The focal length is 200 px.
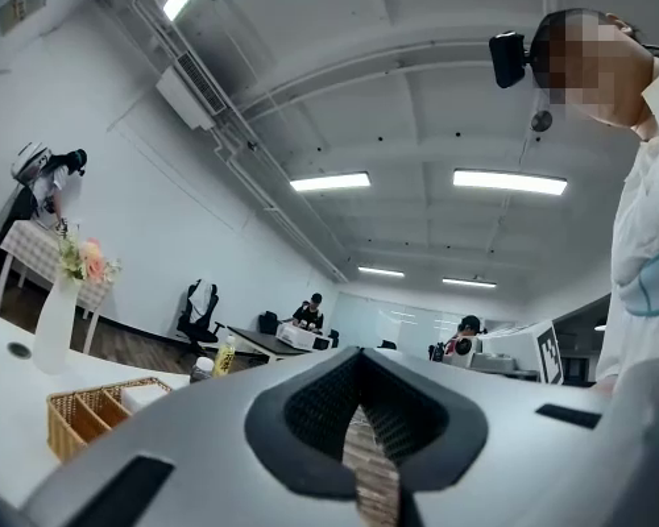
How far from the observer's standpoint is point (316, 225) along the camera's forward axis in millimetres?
4550

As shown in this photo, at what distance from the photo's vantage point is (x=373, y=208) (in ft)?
12.668

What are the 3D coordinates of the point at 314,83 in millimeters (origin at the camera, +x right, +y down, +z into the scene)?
(-247, -2070, 1825)

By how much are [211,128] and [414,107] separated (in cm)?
259.9

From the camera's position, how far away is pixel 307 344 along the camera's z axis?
2555mm

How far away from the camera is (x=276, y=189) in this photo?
3461 millimetres

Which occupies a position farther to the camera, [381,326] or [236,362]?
[381,326]

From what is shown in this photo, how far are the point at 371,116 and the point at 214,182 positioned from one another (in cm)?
250.3

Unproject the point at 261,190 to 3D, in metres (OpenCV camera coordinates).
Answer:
(-1.095, -1.144, 3.020)

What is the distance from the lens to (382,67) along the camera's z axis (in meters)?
1.429

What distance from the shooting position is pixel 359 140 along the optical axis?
2535 millimetres

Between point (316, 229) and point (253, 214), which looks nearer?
point (253, 214)

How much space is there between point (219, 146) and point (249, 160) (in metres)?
0.545

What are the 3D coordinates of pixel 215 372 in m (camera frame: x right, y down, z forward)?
(-0.439, 0.409, 0.674)

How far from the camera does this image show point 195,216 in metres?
2.695

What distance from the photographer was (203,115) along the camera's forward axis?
1963mm

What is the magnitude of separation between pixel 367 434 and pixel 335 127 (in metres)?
3.962

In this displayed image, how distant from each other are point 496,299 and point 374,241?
11.584ft

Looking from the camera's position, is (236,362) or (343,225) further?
(343,225)

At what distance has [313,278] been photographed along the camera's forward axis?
205.97 inches

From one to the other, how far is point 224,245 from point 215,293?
2.567 feet

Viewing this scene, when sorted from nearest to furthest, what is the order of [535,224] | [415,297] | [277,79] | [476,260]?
1. [277,79]
2. [535,224]
3. [476,260]
4. [415,297]

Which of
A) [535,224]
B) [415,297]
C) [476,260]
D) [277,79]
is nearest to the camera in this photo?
[277,79]
